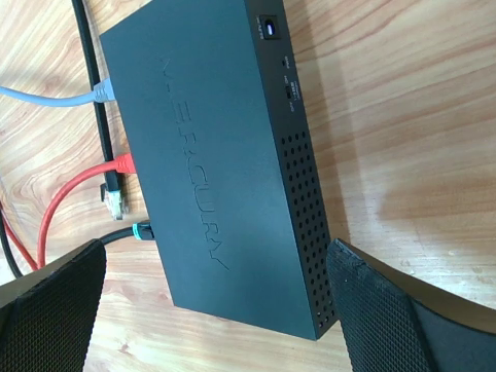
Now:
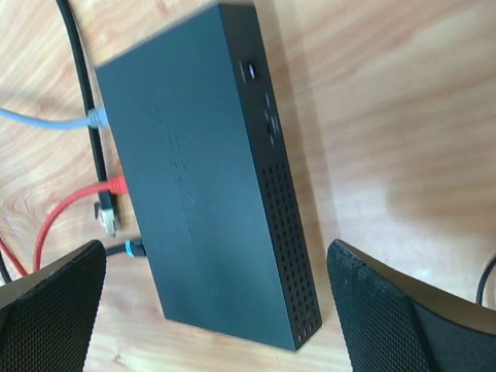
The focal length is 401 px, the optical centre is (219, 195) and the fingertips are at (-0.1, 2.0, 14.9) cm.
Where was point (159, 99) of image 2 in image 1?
[168, 65]
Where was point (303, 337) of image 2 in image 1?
[323, 325]
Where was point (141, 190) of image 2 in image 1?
[149, 168]
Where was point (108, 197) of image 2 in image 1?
[115, 178]
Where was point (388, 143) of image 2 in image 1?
[424, 107]
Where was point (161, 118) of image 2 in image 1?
[169, 86]
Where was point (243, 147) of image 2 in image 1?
[259, 114]
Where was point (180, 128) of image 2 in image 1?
[190, 96]
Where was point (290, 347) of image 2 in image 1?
[310, 336]
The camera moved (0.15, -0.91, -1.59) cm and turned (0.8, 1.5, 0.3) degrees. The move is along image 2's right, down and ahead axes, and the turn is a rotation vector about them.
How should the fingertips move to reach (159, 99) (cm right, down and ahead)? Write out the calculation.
In image 1: (168, 65)
Lens distortion: small
Without the rotation = (168, 65) rotated by (-0.8, -1.5, -0.3) degrees = (157, 71)
Disparity in y = 71 - 99 = -28 px
Pixels from centre = 71 - 195 = -124 px
Depth = (focal length * move down - pixels from centre * move ahead) / disparity = (401 * (-0.91) - (-124) * (-1.59)) / (-28) = (-364.91 - 197.16) / (-28) = -562.07 / (-28) = 20.1 cm
Right of the camera = (x - centre x) * depth / focal length = (159 - 219) * 20.1 / 401 = -3.0 cm
Down from the camera = (y - centre y) * depth / focal length = (99 - 195) * 20.1 / 401 = -4.8 cm
Offset = (right, down, depth) - fingertips = (-3.0, -4.8, 20.1) - (-0.1, 2.0, 14.9) = (-2.9, -6.8, 5.2) cm
Would closing now pinch that exact spot? no
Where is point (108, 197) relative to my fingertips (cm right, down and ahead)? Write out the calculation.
In image 1: (115, 178)
Lens distortion: small
Without the rotation = (115, 178) rotated by (-0.8, -1.5, -0.3) degrees = (104, 184)
Disparity in y = 184 - 197 = -13 px
Pixels from centre = 184 - 195 = -11 px
Depth = (focal length * move down - pixels from centre * move ahead) / disparity = (401 * (-0.91) - (-11) * (-1.59)) / (-13) = (-364.91 - 17.49) / (-13) = -382.4 / (-13) = 29.4 cm
Right of the camera = (x - centre x) * depth / focal length = (108 - 219) * 29.4 / 401 = -8.1 cm
Down from the camera = (y - centre y) * depth / focal length = (197 - 195) * 29.4 / 401 = 0.1 cm
Offset = (right, down, depth) - fingertips = (-8.1, 0.1, 29.4) - (-0.1, 2.0, 14.9) = (-8.0, -1.9, 14.5) cm
Would closing now pinch that exact spot? no
